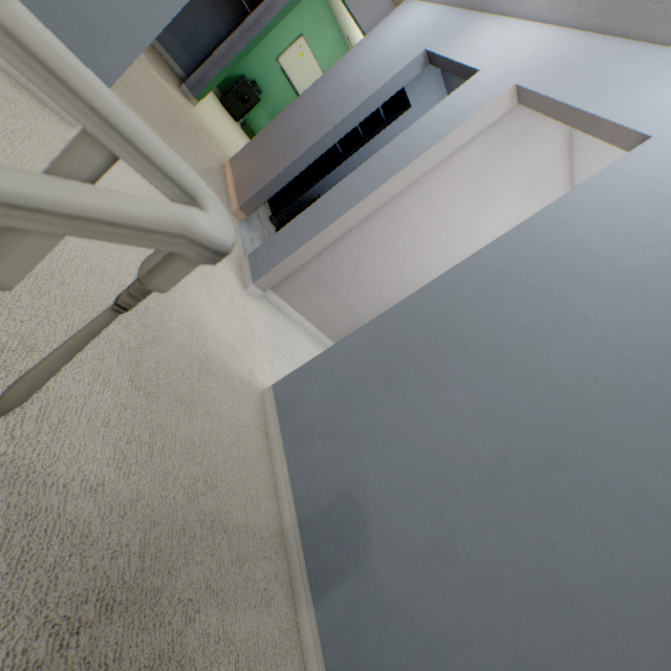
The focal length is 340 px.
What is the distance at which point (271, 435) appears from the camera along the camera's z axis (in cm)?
170

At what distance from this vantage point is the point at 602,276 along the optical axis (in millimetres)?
1221

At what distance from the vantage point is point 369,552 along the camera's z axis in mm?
1210

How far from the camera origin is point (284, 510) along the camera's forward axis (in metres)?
1.47

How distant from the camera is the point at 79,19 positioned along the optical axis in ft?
4.95

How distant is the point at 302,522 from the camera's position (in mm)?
1397

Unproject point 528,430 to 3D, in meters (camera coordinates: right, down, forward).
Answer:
(0.65, 0.32, 1.12)

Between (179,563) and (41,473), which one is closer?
(41,473)

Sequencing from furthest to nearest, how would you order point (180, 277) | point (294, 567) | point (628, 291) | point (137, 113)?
point (137, 113), point (294, 567), point (628, 291), point (180, 277)

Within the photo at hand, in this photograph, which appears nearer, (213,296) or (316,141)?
(213,296)

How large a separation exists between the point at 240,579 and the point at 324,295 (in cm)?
212

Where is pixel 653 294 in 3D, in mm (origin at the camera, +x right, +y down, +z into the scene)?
(1055, -137, 1112)

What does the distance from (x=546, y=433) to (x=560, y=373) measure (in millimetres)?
213

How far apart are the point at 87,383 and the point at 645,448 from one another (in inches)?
65.9

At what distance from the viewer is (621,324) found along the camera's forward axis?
1.12 meters

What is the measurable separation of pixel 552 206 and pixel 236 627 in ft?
6.43

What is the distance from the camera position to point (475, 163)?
2.37 meters

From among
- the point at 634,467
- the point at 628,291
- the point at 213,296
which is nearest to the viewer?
the point at 634,467

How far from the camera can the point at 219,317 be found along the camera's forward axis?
195 centimetres

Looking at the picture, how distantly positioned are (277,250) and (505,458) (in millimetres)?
1982

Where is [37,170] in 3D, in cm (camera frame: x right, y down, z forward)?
(-123, -68, 138)

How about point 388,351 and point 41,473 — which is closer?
point 41,473

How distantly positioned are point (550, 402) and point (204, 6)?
18.8 feet
